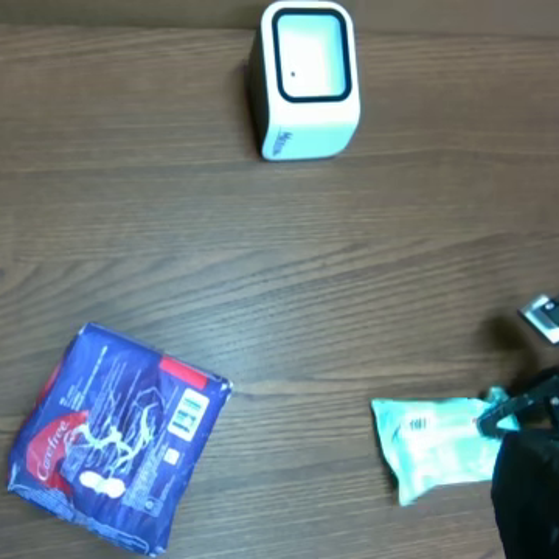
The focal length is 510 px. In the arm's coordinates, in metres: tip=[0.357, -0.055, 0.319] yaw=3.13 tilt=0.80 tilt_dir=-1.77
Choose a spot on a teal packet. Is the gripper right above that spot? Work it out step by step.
Teal packet: at (438, 451)
Where the gripper would land: (144, 453)
Offset right in the image ≈ 0.246 m
Offset up in the image ≈ 0.005 m
Image right, in the arm's axes = (cos(yaw), sin(yaw)) = (cos(3.13), sin(3.13)) = (-1.000, 0.012)
Image up, in the arm's axes = (-sin(yaw), cos(yaw)) = (-0.012, -1.000)
Move = offset right × image right + offset up × image up = 0.246 × (-1.000, 0.012) + 0.005 × (-0.012, -1.000) = (-0.246, -0.002) m
New position = tip + move = (0.357, -0.055) + (-0.246, -0.002) = (0.111, -0.057) m
Length of the move = √((-0.246)² + (-0.002)²) = 0.246 m
Lined up (within 0.02 m)? 0.246 ≥ 0.02, so no
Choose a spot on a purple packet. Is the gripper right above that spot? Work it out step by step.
Purple packet: at (117, 427)
Where the gripper would land: (144, 453)
Offset right in the image ≈ -0.020 m
Offset up in the image ≈ 0.017 m
Image right, in the arm's axes = (cos(yaw), sin(yaw)) = (cos(3.13), sin(3.13)) = (-1.000, 0.012)
Image up, in the arm's axes = (-sin(yaw), cos(yaw)) = (-0.012, -1.000)
Move = offset right × image right + offset up × image up = -0.020 × (-1.000, 0.012) + 0.017 × (-0.012, -1.000) = (0.020, -0.017) m
New position = tip + move = (0.357, -0.055) + (0.020, -0.017) = (0.377, -0.072) m
Length of the move = √(0.020² + (-0.017)²) = 0.026 m
Lined up (within 0.02 m)? 0.026 ≥ 0.02, so no
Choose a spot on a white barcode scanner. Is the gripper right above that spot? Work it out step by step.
White barcode scanner: at (303, 87)
Where the gripper would land: (144, 453)
Offset right in the image ≈ 0.120 m
Offset up in the image ≈ 0.311 m
Image right, in the arm's axes = (cos(yaw), sin(yaw)) = (cos(3.13), sin(3.13)) = (-1.000, 0.012)
Image up, in the arm's axes = (-sin(yaw), cos(yaw)) = (-0.012, -1.000)
Move = offset right × image right + offset up × image up = 0.120 × (-1.000, 0.012) + 0.311 × (-0.012, -1.000) = (-0.124, -0.310) m
New position = tip + move = (0.357, -0.055) + (-0.124, -0.310) = (0.233, -0.365) m
Length of the move = √((-0.124)² + (-0.310)²) = 0.334 m
Lined up (within 0.02 m)? 0.334 ≥ 0.02, so no
